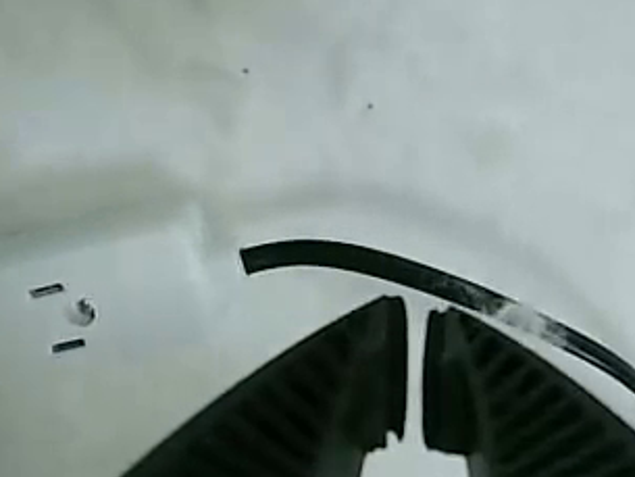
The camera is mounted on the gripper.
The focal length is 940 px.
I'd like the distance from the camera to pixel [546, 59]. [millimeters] Approximately 182 mm.
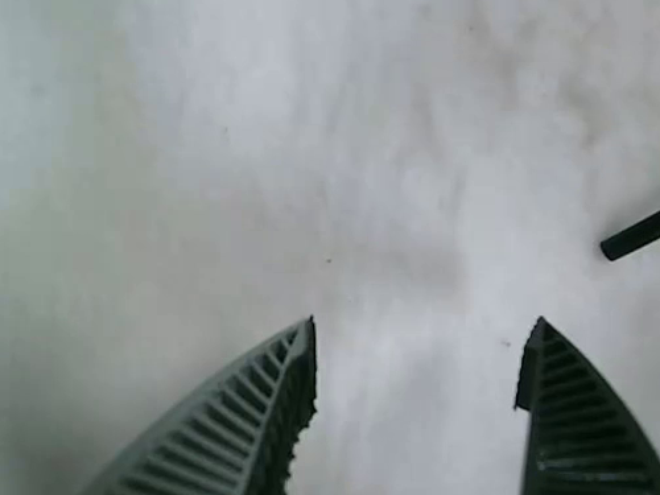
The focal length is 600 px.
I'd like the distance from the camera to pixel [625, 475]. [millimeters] Approximately 88 mm.
